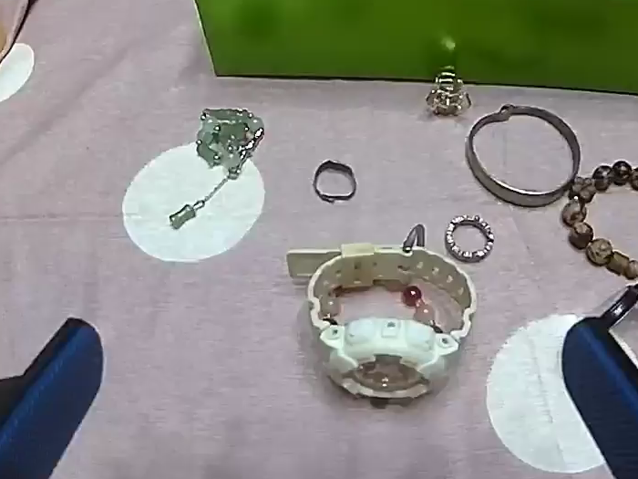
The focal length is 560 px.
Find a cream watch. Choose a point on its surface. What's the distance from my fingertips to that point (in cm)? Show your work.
Where the fingertips would meet: pixel (329, 307), depth ≈ 13.1 cm
Cream watch: pixel (373, 355), depth ≈ 17.9 cm
Forward = object depth − fingertip depth = 17.9 − 13.1 = 4.8 cm
Right of the fingertips ≈ 1.5 cm
Down from the fingertips ≈ 3.0 cm
Total distance = √(forward² + right² + down²) = √(4.8² + 1.5² + 3.0²) = 5.9 cm
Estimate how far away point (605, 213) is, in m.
0.25
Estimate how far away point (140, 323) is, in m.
0.23
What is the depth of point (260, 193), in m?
0.27
